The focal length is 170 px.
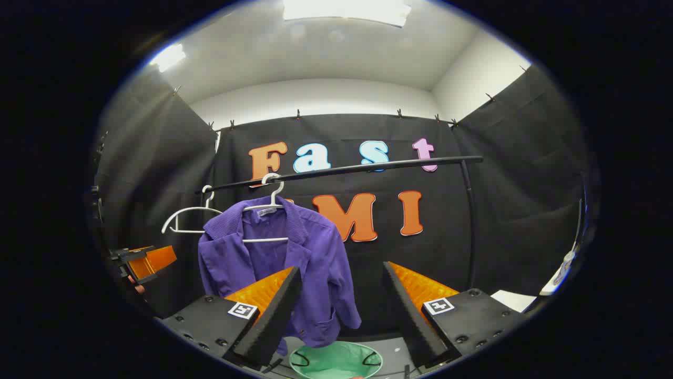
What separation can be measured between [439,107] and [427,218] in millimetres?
2452

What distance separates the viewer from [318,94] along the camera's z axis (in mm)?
1961

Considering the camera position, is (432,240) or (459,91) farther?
(459,91)

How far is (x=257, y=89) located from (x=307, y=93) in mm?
734

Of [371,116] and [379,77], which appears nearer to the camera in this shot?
[371,116]

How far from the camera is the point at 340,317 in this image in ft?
1.614

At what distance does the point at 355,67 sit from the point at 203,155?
231.2 centimetres

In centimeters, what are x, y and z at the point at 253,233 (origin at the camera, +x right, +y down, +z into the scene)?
(-23.8, 12.8, 42.2)

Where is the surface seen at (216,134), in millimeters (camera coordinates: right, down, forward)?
(-1017, -558, 1060)

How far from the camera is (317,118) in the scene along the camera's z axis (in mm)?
1189

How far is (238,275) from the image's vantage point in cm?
31.8

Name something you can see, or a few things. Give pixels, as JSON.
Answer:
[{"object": "green hamper", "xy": [336, 359]}]

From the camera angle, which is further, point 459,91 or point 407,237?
point 459,91

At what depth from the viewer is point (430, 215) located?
40.66 inches

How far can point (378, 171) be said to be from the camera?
1083 mm

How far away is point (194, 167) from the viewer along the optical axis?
82.5 centimetres

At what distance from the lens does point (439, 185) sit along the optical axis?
3.523ft

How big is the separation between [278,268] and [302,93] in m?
2.381
